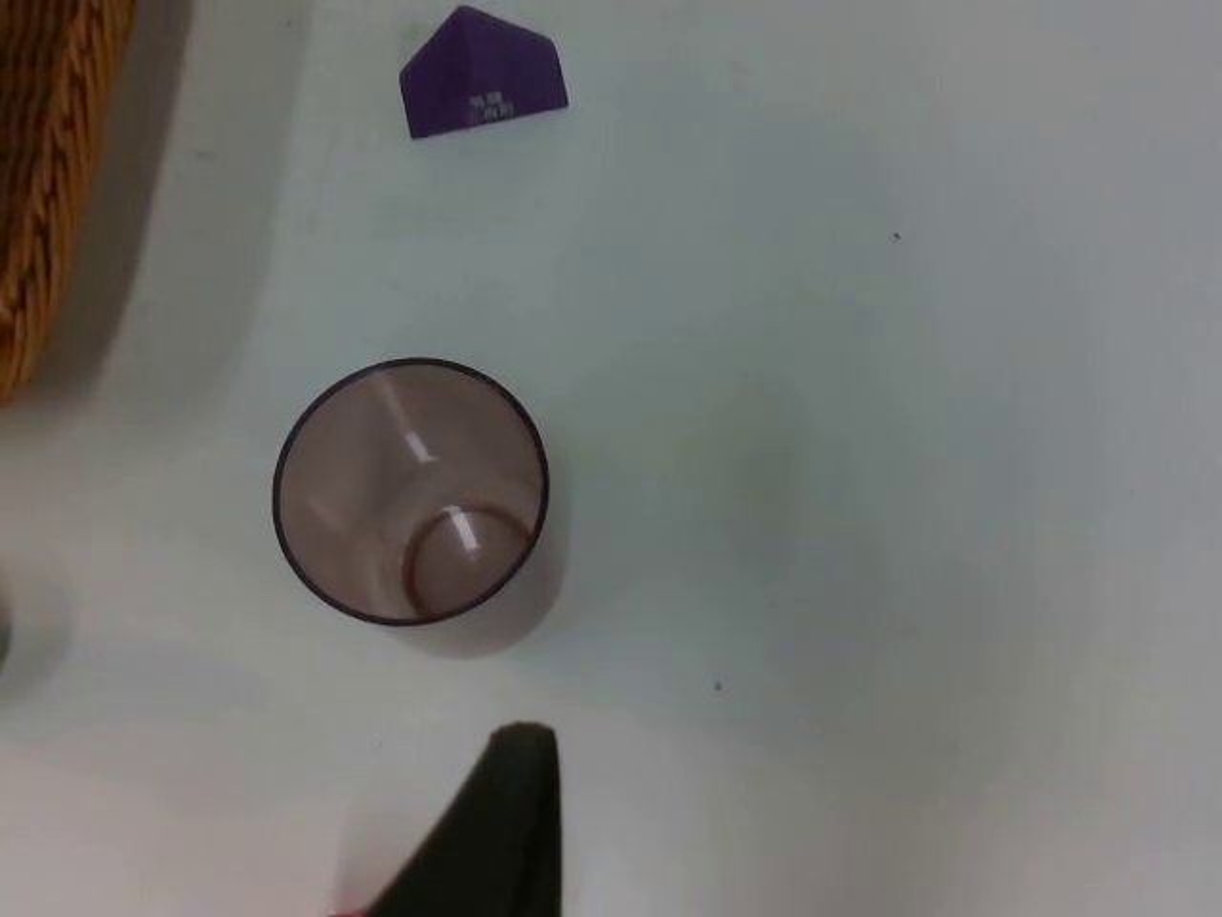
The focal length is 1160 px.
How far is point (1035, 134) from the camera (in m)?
0.429
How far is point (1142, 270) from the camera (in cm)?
41.2
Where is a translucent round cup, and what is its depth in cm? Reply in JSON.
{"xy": [411, 490], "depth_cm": 37.9}
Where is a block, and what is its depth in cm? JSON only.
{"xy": [487, 79], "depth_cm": 41.8}
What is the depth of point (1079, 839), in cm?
35.8
